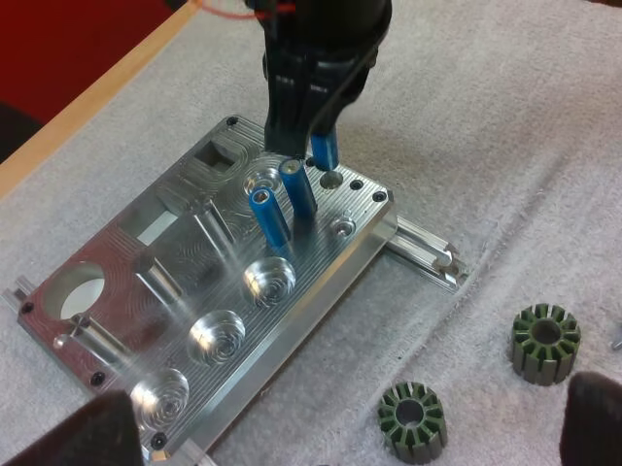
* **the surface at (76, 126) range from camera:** 63.5 cm
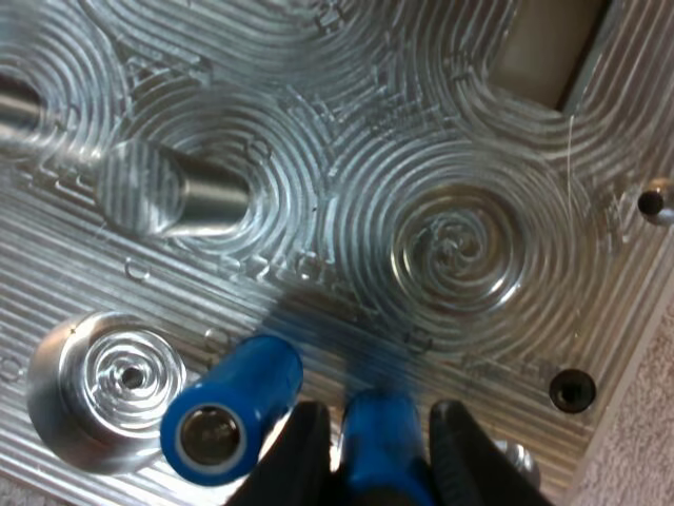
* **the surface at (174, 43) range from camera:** 14.8 cm
